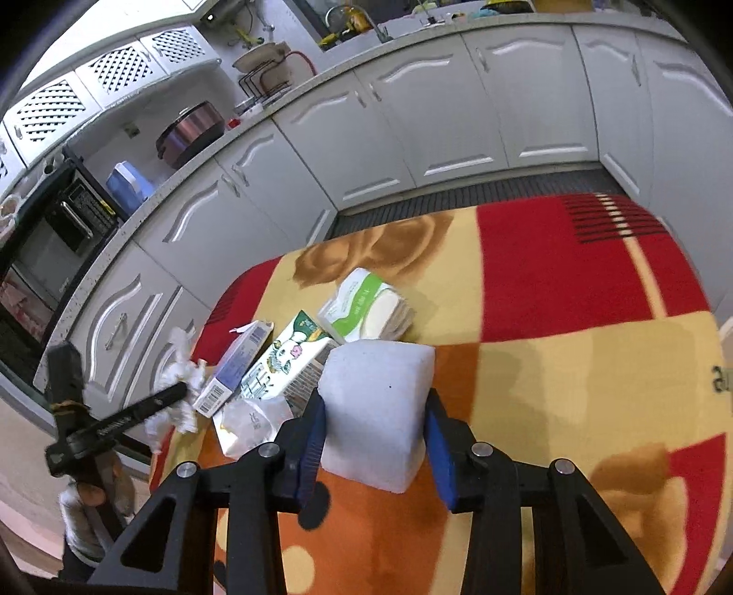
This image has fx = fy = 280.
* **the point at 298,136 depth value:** 1094 mm
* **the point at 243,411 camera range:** 152 mm
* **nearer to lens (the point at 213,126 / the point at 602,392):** the point at 602,392
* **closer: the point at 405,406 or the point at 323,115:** the point at 405,406
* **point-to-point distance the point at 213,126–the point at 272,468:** 1287 mm
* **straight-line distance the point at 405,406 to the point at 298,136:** 1405 mm
